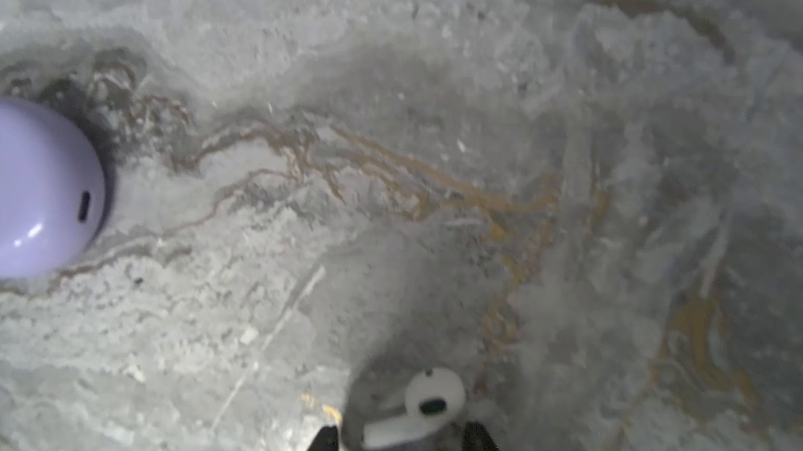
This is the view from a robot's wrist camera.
To come in line with the gripper, the lilac case near [10, 170] has to travel across the image to the right.
The white earbud, when compared with the lilac case near [10, 170] in the photo, sits on the right.
The way the white earbud must go, vertically in the frame, to land at the lilac case near [10, 170] is up.
